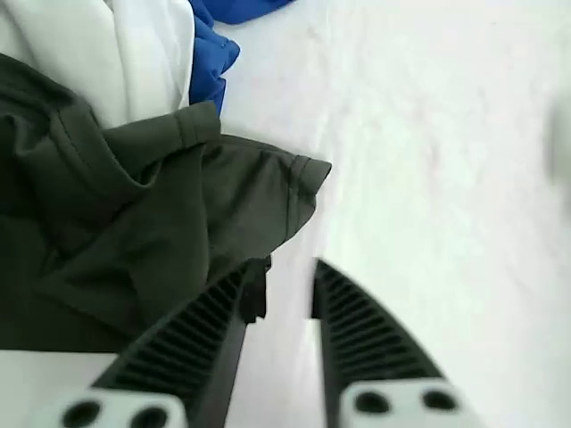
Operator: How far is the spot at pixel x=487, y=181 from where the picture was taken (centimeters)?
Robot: 21.7 centimeters.
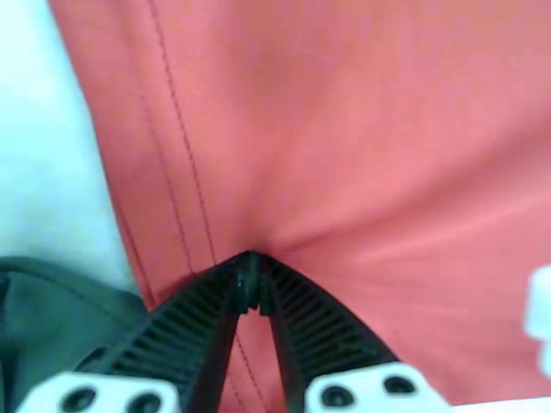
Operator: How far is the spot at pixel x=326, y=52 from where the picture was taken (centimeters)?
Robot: 9.9 centimeters.
